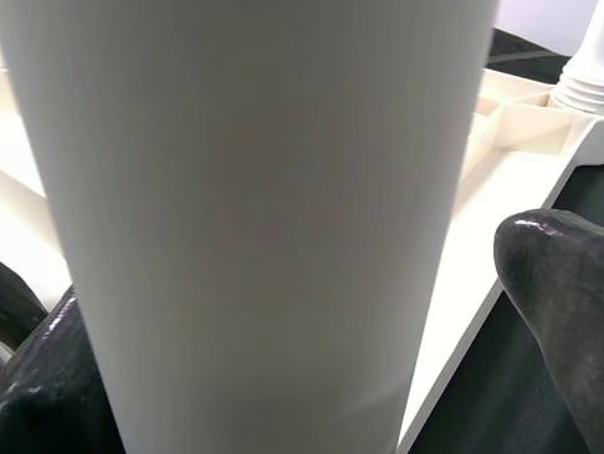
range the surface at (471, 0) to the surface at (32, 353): 6.6 cm
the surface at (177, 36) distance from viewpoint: 3.8 cm
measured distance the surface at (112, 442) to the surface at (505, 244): 7.0 cm
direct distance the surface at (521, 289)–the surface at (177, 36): 7.1 cm
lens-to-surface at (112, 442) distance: 6.3 cm
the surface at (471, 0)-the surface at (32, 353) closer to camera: The surface at (471, 0)
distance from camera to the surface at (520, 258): 8.5 cm
